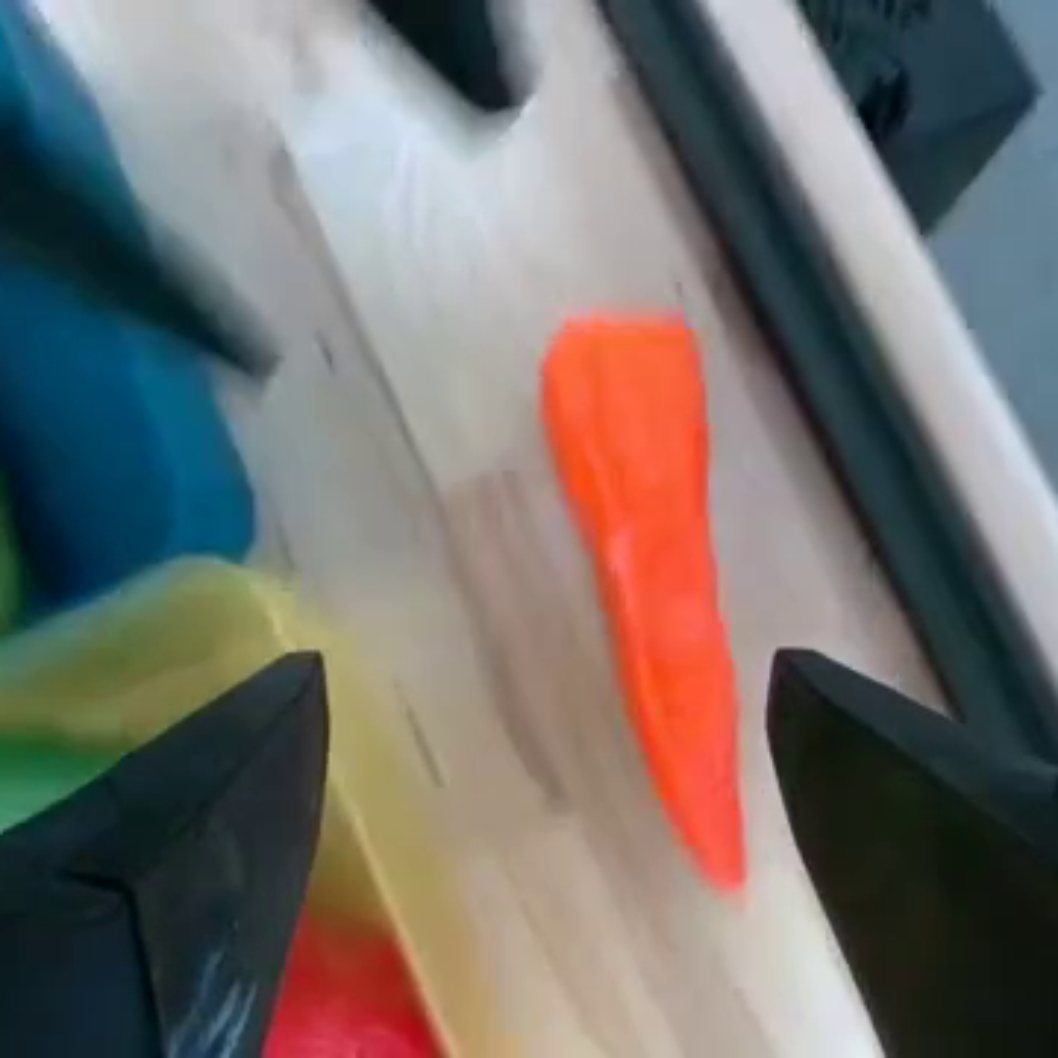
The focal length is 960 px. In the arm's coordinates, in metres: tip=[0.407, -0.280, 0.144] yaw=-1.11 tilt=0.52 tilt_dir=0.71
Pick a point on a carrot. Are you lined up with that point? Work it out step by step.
Carrot: pixel (653, 648)
Where the gripper would land: (571, 683)
Error right in the picture ≈ 0.021 m
Error up in the picture ≈ 0.009 m
Picture right, in the arm's axes = (cos(yaw), sin(yaw)) = (cos(-1.11), sin(-1.11)) = (0.445, -0.896)
Picture up, in the arm's axes = (-sin(yaw), cos(yaw)) = (0.896, 0.445)
Move = error right × picture right + error up × picture up = 0.021 × (0.445, -0.896) + 0.009 × (0.896, 0.445) = (0.017, -0.015) m
New position = tip + move = (0.407, -0.280) + (0.017, -0.015) = (0.424, -0.295) m
Distance to move = √(0.017² + (-0.015)²) = 0.023 m
Lined up (within 0.02 m)? 0.023 ≥ 0.02, so no
